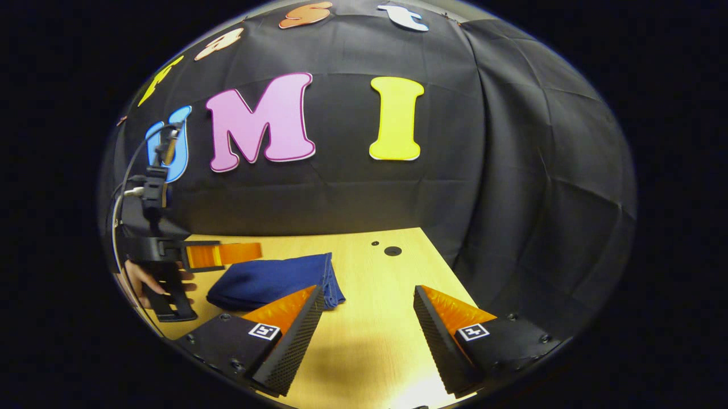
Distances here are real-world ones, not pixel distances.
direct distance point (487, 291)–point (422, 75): 96.6 centimeters.
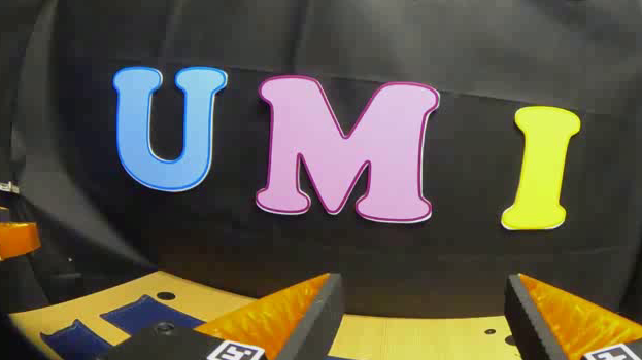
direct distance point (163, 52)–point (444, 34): 65.6 centimeters.
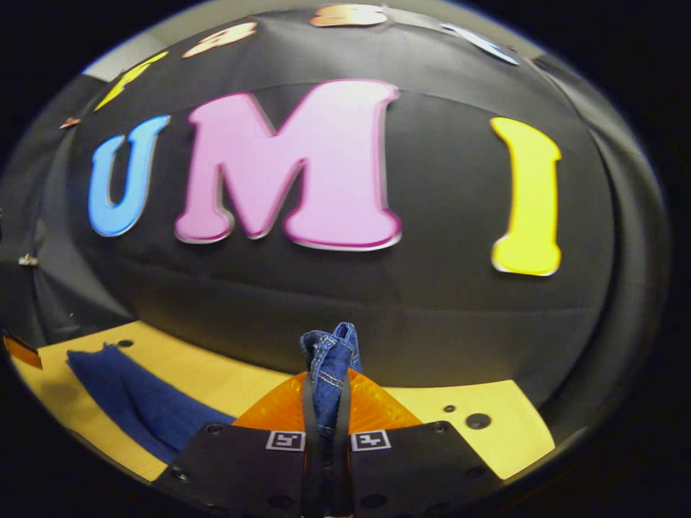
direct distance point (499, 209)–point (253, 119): 35.7 centimeters.
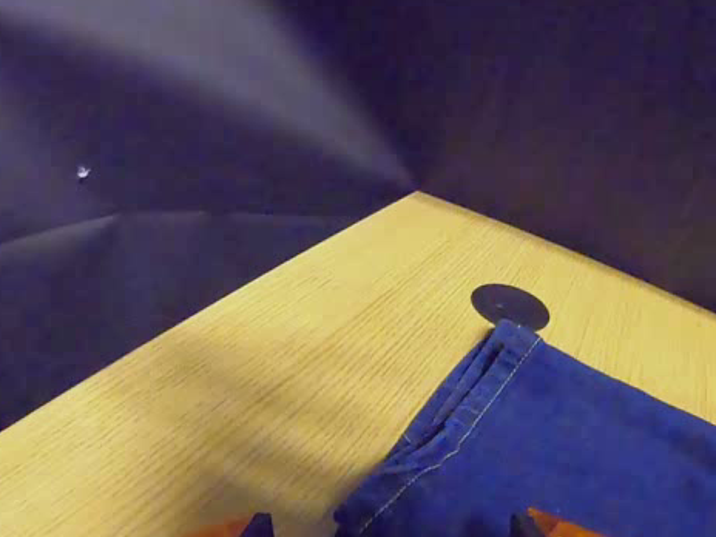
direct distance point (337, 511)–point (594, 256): 32.0 centimeters.
